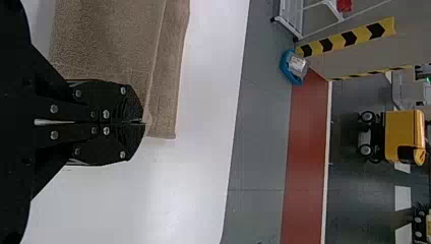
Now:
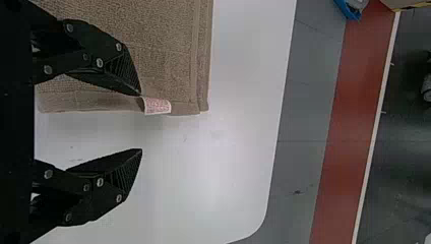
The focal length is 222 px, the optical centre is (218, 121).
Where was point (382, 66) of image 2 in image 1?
[324, 125]
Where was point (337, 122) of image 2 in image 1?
[292, 172]
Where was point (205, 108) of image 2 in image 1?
[173, 136]
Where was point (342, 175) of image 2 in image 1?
[300, 225]
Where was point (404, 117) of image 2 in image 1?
[348, 168]
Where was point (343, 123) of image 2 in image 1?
[297, 173]
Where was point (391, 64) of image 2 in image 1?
[331, 123]
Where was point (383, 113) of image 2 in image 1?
[330, 164]
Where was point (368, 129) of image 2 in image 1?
[319, 179]
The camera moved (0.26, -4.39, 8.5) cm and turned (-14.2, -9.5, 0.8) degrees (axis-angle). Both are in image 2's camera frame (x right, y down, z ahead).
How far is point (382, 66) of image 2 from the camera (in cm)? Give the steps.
In image 1: (324, 125)
Lens distortion: small
With the camera's turn undone = (324, 125) rotated by (14.2, 9.5, -0.8) degrees = (377, 64)
Shift in x = 377 - 382 = -5 px, too small to triangulate
Depth by eye ≈ 222.6 cm
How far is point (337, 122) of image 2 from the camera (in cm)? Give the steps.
In image 1: (292, 172)
Lens distortion: small
With the camera's turn undone = (292, 172) rotated by (14.2, 9.5, -0.8) degrees = (334, 116)
Shift in y = 116 - 122 = -6 px, too small to triangulate
Depth by eye ≈ 190.5 cm
